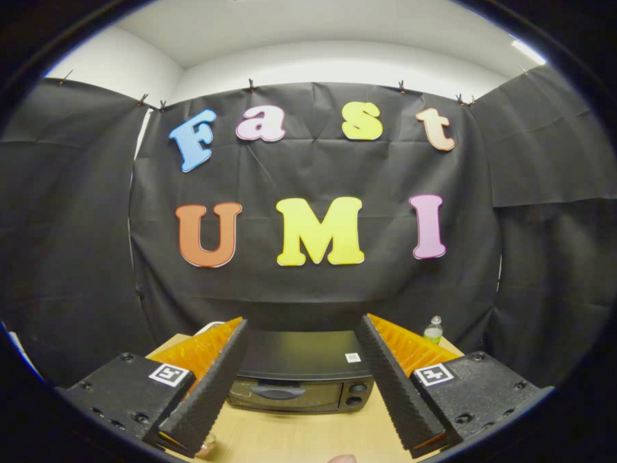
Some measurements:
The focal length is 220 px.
- Find the distance between the toaster oven at (301, 381) and the camera. Report lengths in cm. Number only.
= 33.0
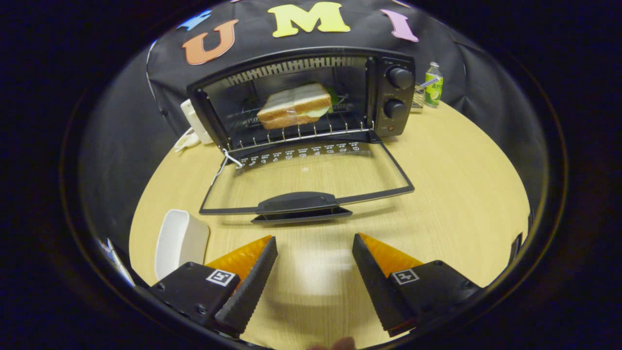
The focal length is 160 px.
- Find the distance between the toaster oven at (301, 97) and the camera. Report lengths in cm. Number only.
= 20.8
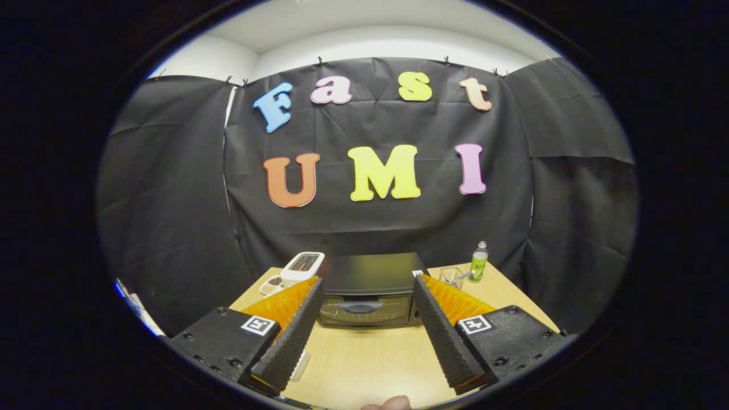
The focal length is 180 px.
- Find the distance between the toaster oven at (370, 276) and the camera. Report lengths in cm. Number only.
= 48.0
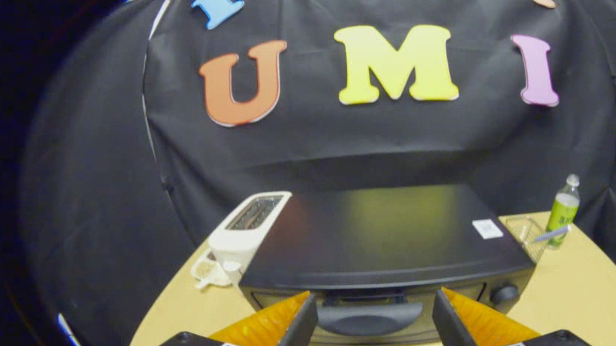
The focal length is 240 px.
- Find the distance between the toaster oven at (385, 244) and the camera. Report lengths in cm. Number only.
= 23.6
